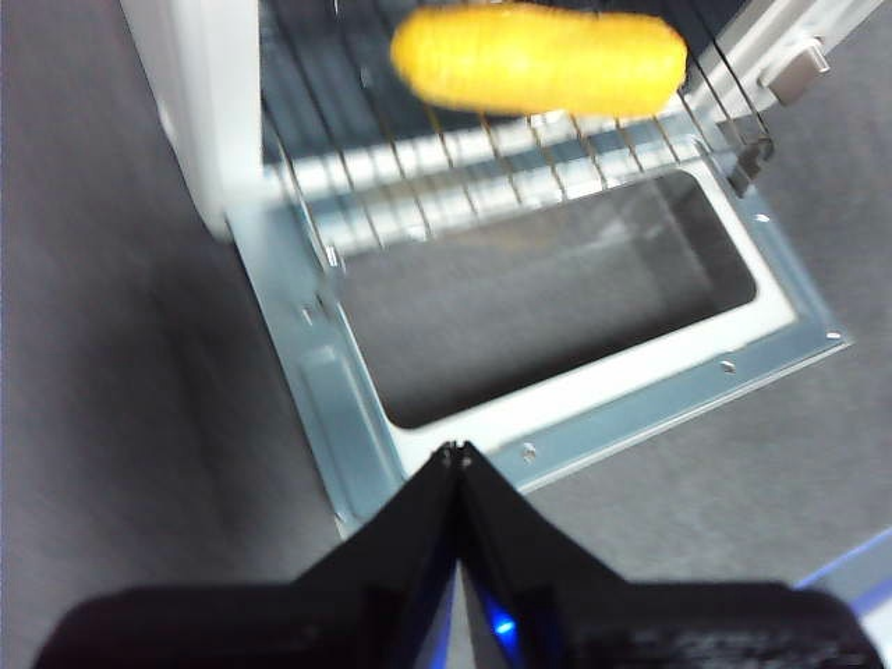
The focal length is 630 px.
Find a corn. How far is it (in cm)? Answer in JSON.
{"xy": [512, 56], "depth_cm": 24.9}
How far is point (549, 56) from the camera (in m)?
0.253
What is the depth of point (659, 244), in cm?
39.5
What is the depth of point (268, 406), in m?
0.296
